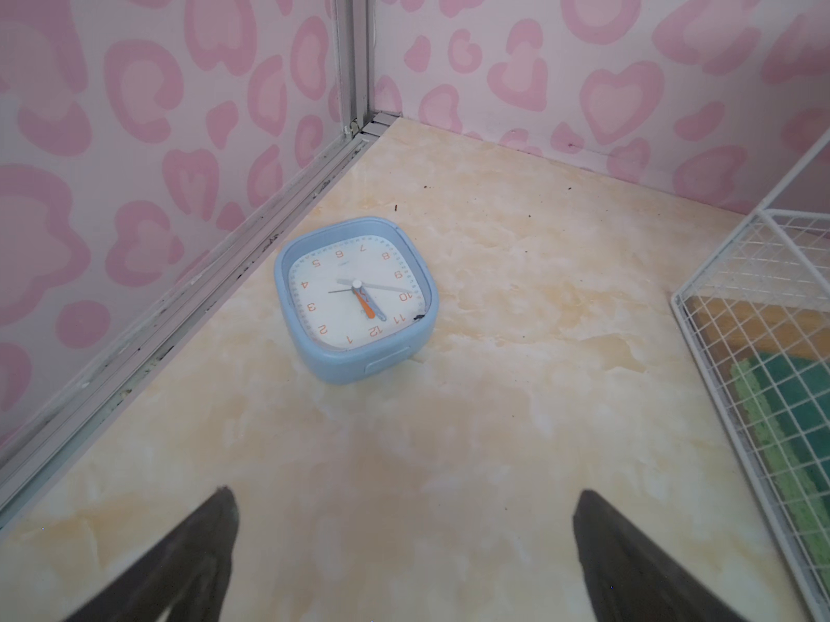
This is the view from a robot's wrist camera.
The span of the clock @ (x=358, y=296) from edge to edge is 3.5 inches.
